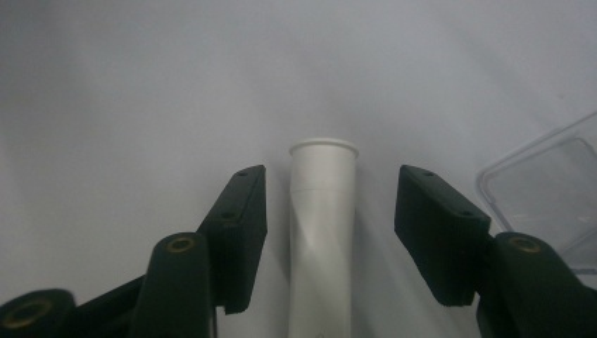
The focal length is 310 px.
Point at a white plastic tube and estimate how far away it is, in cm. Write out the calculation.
Pixel: (324, 157)
Endpoints: (291, 237), (351, 238)
Apparent size = √((351 − 291)² + (238 − 237)²) = 60 px
Actual size ≈ 2.0 cm
Depth = focal length × actual size / apparent size = 310 × 2.0 / 60 = 10.3 cm
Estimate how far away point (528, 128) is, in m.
0.141
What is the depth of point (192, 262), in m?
0.059
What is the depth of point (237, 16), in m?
0.154
